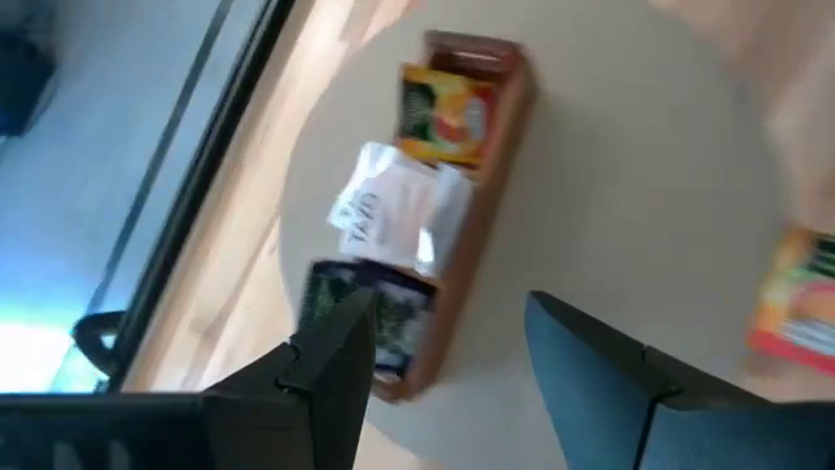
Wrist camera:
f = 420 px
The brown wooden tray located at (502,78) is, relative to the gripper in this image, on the right.
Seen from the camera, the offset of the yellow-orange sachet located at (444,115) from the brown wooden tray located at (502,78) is 3.9cm left, 2.4cm down and 0.3cm forward.
